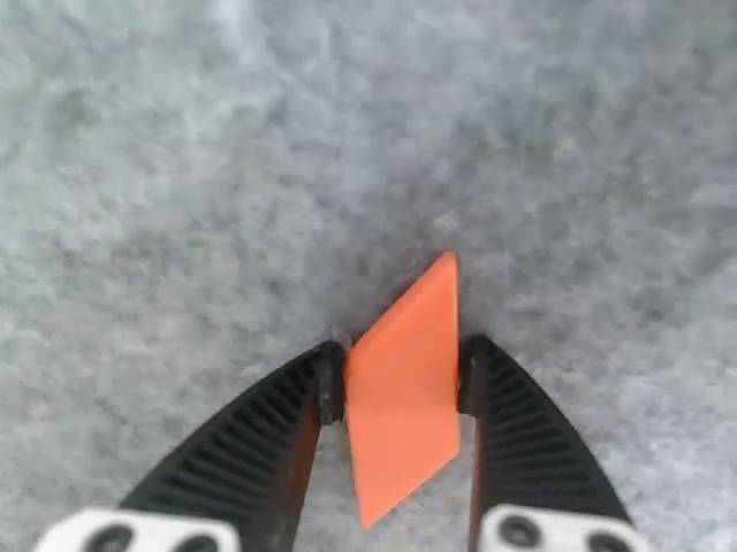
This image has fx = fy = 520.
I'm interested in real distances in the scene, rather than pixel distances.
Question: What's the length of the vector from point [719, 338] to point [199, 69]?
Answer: 12.2 cm

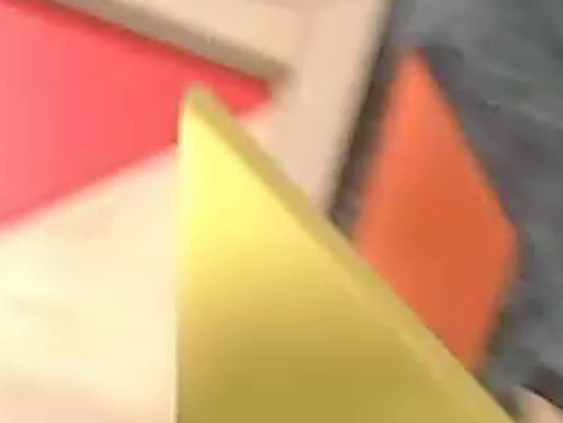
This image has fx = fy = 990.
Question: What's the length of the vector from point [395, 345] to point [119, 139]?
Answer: 7.5 cm

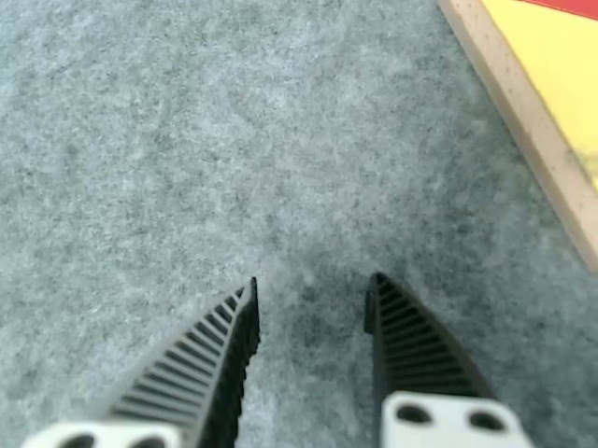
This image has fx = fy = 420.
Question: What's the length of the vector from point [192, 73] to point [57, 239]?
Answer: 8.5 cm

